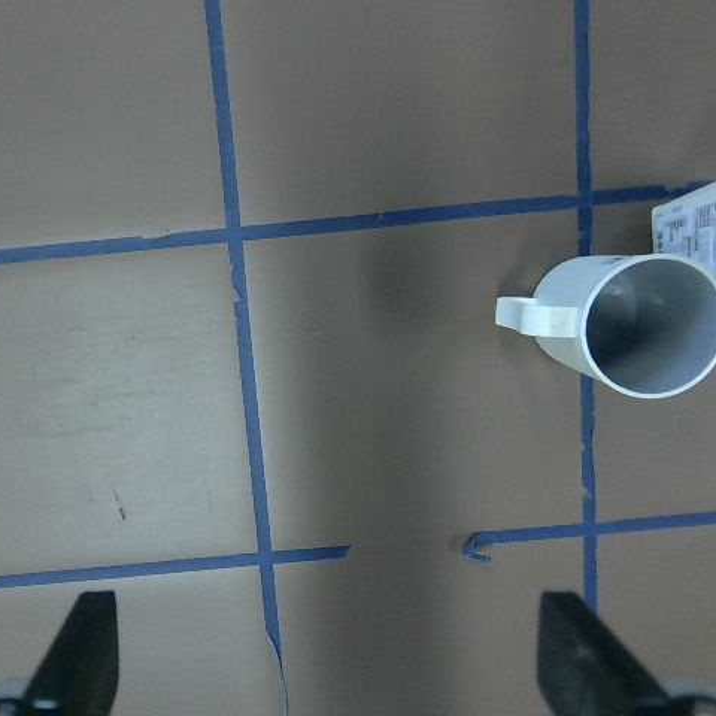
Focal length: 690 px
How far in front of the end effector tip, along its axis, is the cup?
Measured along the approach axis, the fingertips are short of the cup by 32.7 centimeters.

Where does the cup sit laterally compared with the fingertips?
To line the gripper up with the cup, it needs to move 23.7 centimeters to the right.

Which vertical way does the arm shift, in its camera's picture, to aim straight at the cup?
In the wrist camera image, pointing straight at the cup requires the gripper to move up.

